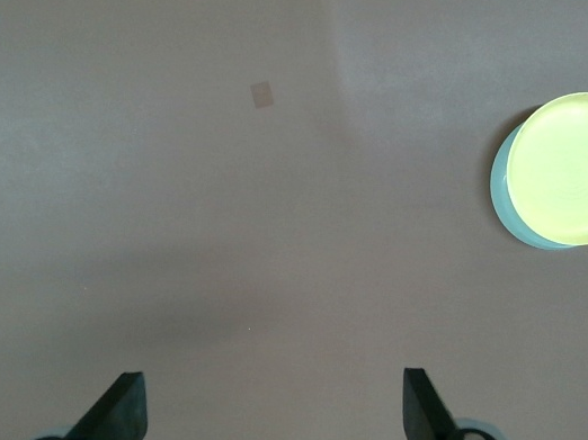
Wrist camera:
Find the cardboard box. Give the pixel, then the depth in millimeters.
I don't see any cardboard box in this image.

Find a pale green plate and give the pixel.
x=582, y=169

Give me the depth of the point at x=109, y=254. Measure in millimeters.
About 578 millimetres from the camera.

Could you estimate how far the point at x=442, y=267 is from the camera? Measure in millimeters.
Around 572 millimetres.

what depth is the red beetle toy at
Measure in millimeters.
I can't find the red beetle toy in this picture.

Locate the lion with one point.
I can't see the lion here.

